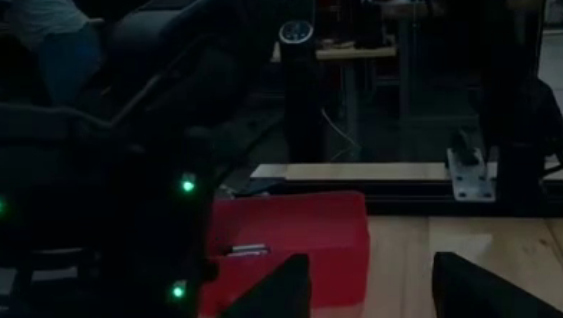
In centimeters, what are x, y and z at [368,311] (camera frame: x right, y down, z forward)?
(8.1, 14.3, 42.1)

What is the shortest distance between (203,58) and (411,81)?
2.815 metres

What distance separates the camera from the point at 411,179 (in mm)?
679

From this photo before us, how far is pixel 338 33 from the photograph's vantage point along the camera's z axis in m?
3.095

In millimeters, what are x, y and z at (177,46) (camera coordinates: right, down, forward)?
(-50, -54, 238)

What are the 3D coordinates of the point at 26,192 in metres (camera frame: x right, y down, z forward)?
(-0.107, 0.014, 0.208)

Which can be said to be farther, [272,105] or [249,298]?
[272,105]

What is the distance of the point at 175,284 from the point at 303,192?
0.437 metres

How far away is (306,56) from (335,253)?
1293 mm

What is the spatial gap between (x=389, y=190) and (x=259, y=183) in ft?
0.648

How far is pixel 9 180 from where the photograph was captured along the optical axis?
0.672 feet

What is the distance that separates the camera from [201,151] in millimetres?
254

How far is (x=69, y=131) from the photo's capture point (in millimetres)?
225

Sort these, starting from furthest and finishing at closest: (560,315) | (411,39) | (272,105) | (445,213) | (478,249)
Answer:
(272,105)
(411,39)
(445,213)
(478,249)
(560,315)

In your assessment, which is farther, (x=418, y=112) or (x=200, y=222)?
(x=418, y=112)

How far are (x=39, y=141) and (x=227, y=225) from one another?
0.334m

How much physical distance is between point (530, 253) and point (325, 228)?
0.227m

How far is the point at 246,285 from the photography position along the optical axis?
1.402 ft

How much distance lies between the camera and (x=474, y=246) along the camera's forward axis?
1.639ft

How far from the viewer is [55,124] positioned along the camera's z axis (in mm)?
223

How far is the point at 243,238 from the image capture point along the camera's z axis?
54.0cm

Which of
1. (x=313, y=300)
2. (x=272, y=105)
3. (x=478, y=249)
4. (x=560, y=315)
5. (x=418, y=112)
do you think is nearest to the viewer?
(x=560, y=315)
